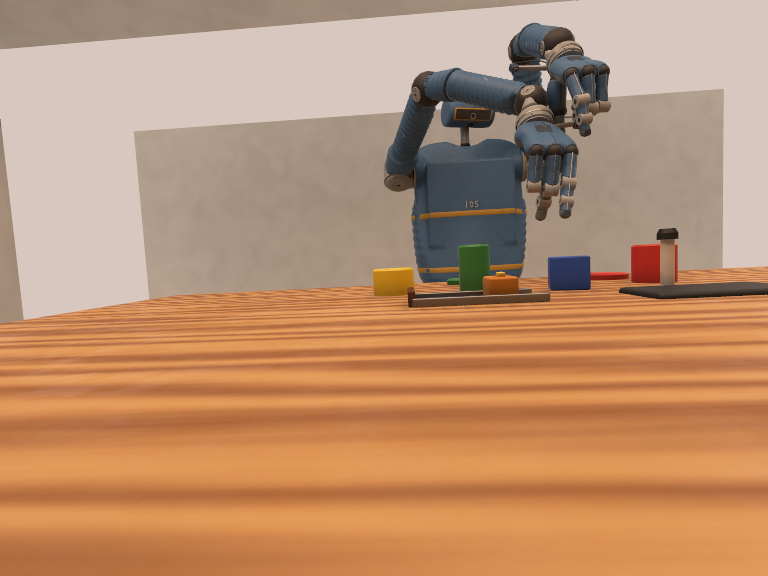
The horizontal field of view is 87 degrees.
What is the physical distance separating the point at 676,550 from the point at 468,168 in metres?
1.65

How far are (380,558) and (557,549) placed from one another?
0.04 metres

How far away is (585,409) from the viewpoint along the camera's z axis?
0.557 feet

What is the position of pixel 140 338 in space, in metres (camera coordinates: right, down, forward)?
(-0.244, 0.051, 0.409)

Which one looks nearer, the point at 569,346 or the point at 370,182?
the point at 569,346

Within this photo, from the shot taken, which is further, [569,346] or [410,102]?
[410,102]

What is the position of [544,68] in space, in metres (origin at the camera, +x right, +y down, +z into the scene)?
(0.422, -0.578, 1.073)

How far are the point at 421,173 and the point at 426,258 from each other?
0.35m

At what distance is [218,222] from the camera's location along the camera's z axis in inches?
199.85

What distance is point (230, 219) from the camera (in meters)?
5.07

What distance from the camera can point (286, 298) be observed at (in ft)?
2.60

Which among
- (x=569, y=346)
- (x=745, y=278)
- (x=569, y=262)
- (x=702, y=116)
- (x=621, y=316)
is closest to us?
(x=569, y=346)

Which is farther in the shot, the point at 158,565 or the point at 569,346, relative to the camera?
the point at 569,346

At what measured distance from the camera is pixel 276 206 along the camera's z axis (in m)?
5.02

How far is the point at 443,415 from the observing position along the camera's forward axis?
0.562 ft

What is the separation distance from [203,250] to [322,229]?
1.53 metres

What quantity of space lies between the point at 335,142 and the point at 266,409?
16.746 feet

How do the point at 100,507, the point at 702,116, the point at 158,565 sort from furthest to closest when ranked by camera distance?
the point at 702,116 > the point at 100,507 > the point at 158,565

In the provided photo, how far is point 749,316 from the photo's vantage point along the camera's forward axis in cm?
35.6

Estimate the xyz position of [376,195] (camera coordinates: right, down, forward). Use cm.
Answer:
(-9.1, -112.3, 495.2)

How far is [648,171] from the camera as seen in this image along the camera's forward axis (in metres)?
4.77

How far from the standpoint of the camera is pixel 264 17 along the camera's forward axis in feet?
9.24

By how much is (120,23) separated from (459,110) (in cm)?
265.9
